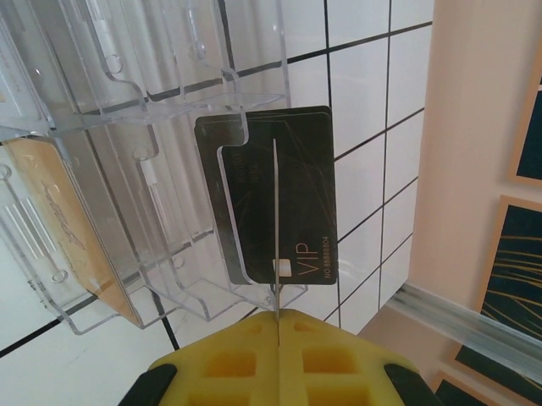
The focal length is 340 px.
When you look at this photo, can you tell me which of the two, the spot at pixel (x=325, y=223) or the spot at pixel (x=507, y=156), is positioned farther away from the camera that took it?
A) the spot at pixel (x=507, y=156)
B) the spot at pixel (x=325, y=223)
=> A) the spot at pixel (x=507, y=156)
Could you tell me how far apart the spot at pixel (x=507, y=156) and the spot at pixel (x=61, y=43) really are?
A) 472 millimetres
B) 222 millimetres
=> A) 472 millimetres
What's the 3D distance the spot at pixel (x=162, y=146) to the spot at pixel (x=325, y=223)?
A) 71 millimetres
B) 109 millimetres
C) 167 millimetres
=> B) 109 millimetres
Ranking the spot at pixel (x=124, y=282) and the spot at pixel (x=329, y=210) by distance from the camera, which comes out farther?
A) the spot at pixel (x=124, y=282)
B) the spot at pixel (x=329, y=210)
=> A) the spot at pixel (x=124, y=282)
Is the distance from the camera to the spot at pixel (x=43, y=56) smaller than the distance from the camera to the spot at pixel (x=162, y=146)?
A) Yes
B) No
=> A) Yes
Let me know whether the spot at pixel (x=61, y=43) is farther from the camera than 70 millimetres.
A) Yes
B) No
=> A) Yes
